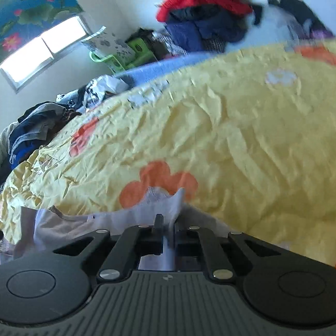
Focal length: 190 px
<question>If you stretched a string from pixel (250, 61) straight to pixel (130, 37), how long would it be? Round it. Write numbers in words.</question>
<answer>eighty-six inches</answer>
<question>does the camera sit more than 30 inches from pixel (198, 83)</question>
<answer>no</answer>
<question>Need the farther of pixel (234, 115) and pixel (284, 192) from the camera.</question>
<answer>pixel (234, 115)</answer>
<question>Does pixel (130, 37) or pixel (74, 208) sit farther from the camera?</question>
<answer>pixel (130, 37)</answer>
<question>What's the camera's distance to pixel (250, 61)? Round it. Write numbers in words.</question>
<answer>thirteen inches</answer>
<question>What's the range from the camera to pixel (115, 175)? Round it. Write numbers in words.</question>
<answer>ten inches</answer>
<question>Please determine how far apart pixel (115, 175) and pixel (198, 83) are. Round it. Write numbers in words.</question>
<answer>nine inches</answer>
